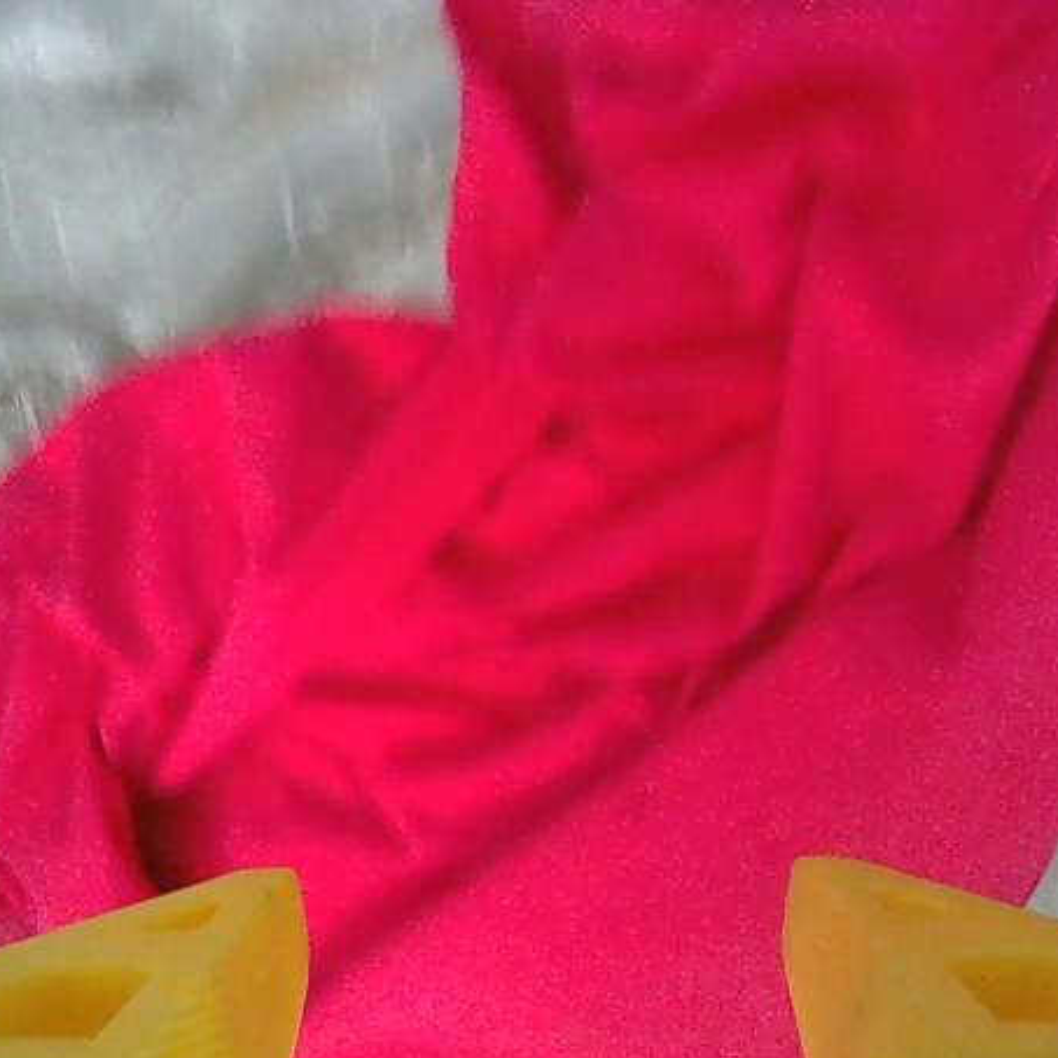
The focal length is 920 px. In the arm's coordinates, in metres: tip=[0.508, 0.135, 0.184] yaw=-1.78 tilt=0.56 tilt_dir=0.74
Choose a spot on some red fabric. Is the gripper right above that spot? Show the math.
Red fabric: pixel (783, 512)
Spot straight below the gripper: (812, 637)
Gap right in the picture ≈ -0.007 m
Gap up in the picture ≈ 0.029 m
Picture right, in the arm's axes = (cos(yaw), sin(yaw)) = (cos(-1.78), sin(-1.78)) = (-0.208, -0.978)
Picture up, in the arm's axes = (-sin(yaw), cos(yaw)) = (0.978, -0.208)
Move = gap right × picture right + gap up × picture up = -0.007 × (-0.208, -0.978) + 0.029 × (0.978, -0.208) = (0.030, 0.001) m
Target = tip + move = (0.508, 0.135) + (0.030, 0.001) = (0.538, 0.136) m
Distance to move = √(0.030² + 0.001²) = 0.030 m
Lined up (within 0.02 m)? 0.030 ≥ 0.02, so no
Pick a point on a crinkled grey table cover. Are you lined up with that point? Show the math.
Crinkled grey table cover: pixel (43, 192)
Spot straight below the gripper: (812, 637)
Gap right in the picture ≈ -0.280 m
Gap up in the picture ≈ 0.144 m
Picture right, in the arm's axes = (cos(yaw), sin(yaw)) = (cos(-1.78), sin(-1.78)) = (-0.208, -0.978)
Picture up, in the arm's axes = (-sin(yaw), cos(yaw)) = (0.978, -0.208)
Move = gap right × picture right + gap up × picture up = -0.280 × (-0.208, -0.978) + 0.144 × (0.978, -0.208) = (0.199, 0.244) m
Target = tip + move = (0.508, 0.135) + (0.199, 0.244) = (0.707, 0.379) m
Distance to move = √(0.199² + 0.244²) = 0.315 m
Lined up (within 0.02 m)? 0.315 ≥ 0.02, so no
